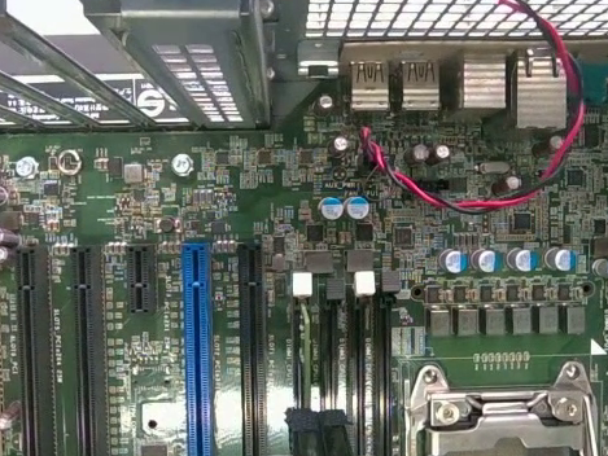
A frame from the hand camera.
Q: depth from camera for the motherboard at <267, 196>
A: 196 millimeters
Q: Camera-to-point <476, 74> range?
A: 169 millimeters
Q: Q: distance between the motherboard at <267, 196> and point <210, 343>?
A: 60 millimeters
